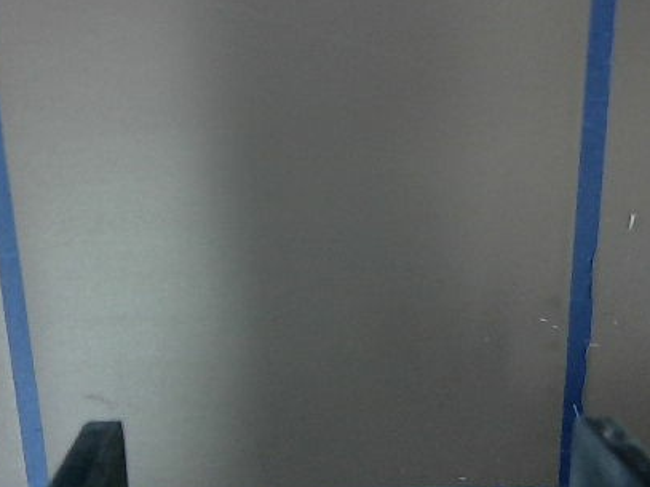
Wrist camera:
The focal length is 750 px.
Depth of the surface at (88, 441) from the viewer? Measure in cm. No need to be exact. 13
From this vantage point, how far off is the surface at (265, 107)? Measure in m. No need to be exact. 0.29
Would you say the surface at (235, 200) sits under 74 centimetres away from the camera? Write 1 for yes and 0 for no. 1
